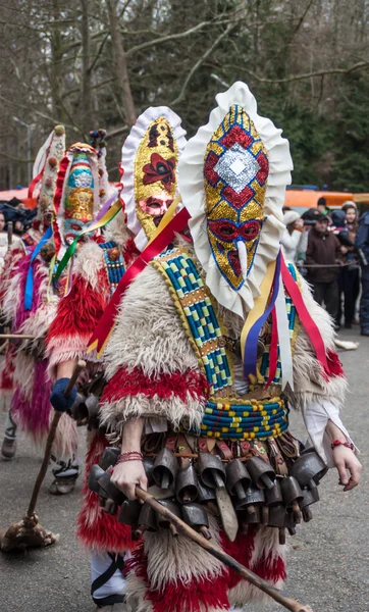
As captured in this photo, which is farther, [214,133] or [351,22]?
[351,22]

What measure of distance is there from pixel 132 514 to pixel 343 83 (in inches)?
837

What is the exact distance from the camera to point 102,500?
107 inches

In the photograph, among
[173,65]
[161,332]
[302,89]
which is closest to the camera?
[161,332]

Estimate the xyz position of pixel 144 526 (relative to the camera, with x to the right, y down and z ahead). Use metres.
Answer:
(-0.13, 0.72, 2.61)

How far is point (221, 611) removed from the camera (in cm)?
257

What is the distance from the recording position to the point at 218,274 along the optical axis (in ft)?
8.95

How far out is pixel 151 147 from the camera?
14.3ft

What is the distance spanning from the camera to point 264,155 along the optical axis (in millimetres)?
2764

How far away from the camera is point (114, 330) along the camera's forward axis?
282cm

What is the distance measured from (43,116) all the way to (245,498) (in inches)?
548

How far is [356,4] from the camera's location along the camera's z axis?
17156 mm

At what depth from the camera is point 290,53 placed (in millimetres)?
18594

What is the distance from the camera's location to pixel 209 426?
2.69 m

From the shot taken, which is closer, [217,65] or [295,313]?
[295,313]

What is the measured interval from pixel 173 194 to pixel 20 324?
1602 mm

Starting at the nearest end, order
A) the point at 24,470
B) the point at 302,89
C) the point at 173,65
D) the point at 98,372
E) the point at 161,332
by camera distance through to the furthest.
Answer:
the point at 161,332 → the point at 98,372 → the point at 24,470 → the point at 173,65 → the point at 302,89

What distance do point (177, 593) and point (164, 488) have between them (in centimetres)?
35

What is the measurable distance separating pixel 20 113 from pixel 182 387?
1476cm

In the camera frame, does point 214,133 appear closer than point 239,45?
Yes

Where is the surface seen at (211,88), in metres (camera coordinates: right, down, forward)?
(0.72, -5.84, 21.34)

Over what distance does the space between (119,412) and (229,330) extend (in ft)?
1.59

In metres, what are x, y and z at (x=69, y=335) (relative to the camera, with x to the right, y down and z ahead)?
(-0.54, 0.14, 3.73)
